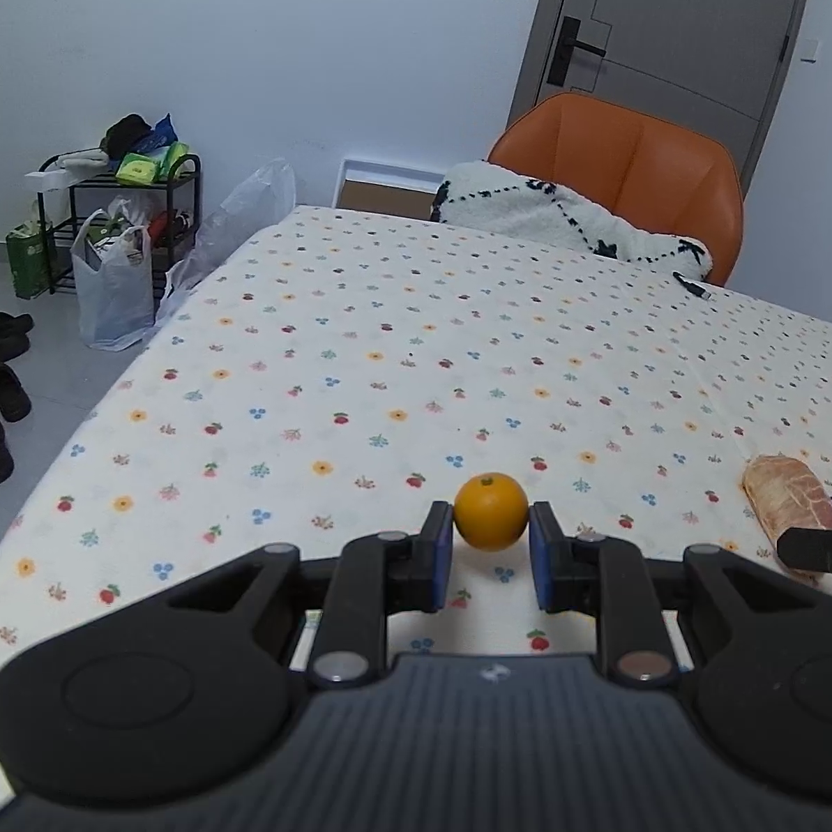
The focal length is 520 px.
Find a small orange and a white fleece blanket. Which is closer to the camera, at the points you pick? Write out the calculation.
Small orange: at (489, 505), depth: about 15.0 cm
White fleece blanket: at (489, 197), depth: about 80.6 cm
Depths: 15.0 < 80.6
Answer: small orange
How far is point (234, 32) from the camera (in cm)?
120.8
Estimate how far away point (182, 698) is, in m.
0.05
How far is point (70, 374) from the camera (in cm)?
118.6
